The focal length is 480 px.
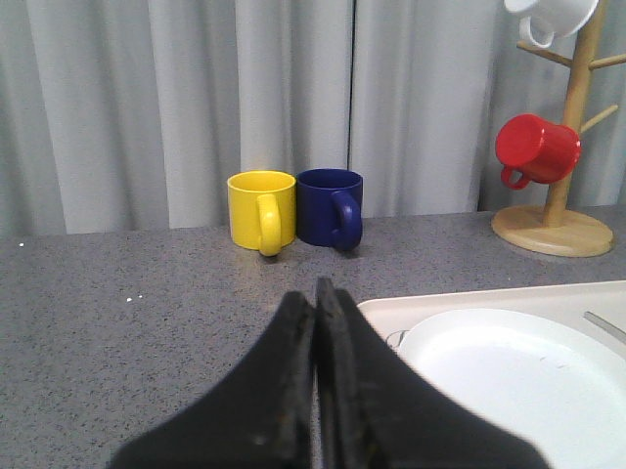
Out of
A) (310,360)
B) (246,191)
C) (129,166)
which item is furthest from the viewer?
(129,166)

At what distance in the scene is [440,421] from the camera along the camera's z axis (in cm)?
6.4

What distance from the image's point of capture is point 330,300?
0.111 m

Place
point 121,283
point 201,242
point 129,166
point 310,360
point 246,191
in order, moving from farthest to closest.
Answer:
point 129,166 > point 201,242 > point 246,191 > point 121,283 > point 310,360

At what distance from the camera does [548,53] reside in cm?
60.1

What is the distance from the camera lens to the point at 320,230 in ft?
2.023

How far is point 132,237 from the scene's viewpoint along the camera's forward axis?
65.3cm

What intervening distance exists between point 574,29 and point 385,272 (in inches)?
13.21

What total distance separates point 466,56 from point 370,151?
17.6 centimetres

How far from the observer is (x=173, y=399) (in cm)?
37.3

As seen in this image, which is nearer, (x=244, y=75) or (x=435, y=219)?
(x=244, y=75)

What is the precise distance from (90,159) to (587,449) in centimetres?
62.1

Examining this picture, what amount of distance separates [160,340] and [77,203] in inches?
12.07

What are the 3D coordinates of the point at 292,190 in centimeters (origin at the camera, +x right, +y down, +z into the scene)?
(-2.7, -2.9, 61.3)

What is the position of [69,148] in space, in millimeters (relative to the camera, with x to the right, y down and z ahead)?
(-316, -84, 626)

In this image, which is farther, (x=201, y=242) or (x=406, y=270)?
(x=201, y=242)

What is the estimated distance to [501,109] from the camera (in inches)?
27.16

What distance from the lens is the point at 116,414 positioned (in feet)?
1.178

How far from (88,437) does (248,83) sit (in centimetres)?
43.9

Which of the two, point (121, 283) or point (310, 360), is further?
point (121, 283)

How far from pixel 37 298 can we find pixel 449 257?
46.7cm

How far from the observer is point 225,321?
1.533 ft

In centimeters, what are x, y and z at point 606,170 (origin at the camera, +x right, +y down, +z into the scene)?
(44.8, -6.5, 73.9)
